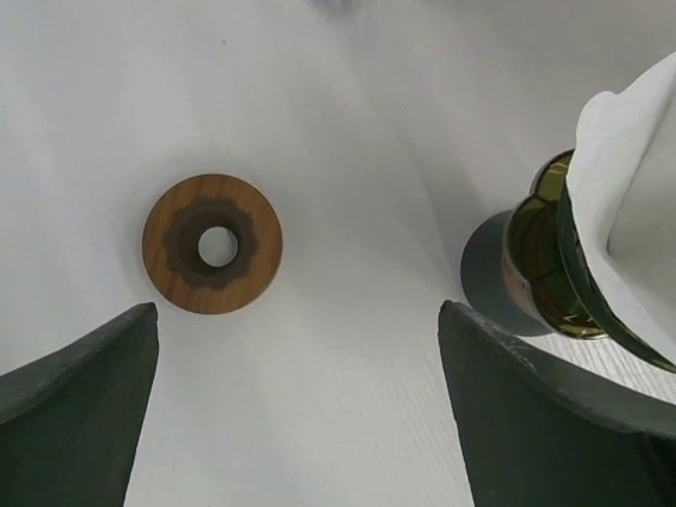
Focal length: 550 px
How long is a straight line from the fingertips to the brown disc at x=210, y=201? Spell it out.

Twenty-five centimetres

